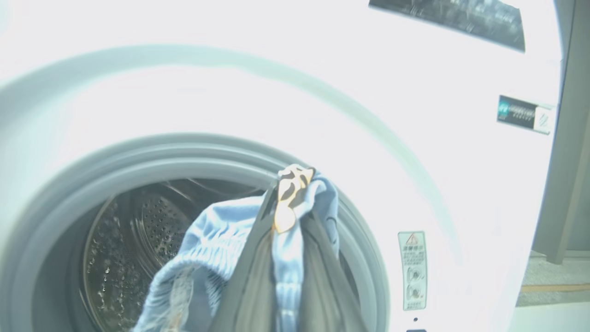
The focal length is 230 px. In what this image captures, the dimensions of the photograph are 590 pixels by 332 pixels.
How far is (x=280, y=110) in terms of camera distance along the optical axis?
184 mm

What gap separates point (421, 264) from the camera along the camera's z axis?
0.729ft

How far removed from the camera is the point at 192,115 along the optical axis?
0.573ft

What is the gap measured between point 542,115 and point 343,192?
8.03 inches

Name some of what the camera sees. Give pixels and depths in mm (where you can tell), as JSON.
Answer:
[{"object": "washing machine", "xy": [414, 138], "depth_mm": 189}, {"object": "light blue clothes", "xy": [216, 235]}]

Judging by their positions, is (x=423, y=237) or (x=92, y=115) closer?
(x=92, y=115)

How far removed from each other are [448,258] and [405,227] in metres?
0.05

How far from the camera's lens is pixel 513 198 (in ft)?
0.67

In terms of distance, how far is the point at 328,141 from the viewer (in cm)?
19.3

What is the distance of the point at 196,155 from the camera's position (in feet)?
0.59

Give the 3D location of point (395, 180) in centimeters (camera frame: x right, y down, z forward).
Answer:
(9.1, 0.3, 20.5)

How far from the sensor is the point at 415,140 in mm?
189

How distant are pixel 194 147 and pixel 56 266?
18.4 centimetres

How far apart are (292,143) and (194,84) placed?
9.0 cm

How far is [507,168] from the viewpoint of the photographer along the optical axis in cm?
19.7

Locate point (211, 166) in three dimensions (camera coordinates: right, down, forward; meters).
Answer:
(-0.069, -0.008, 0.184)
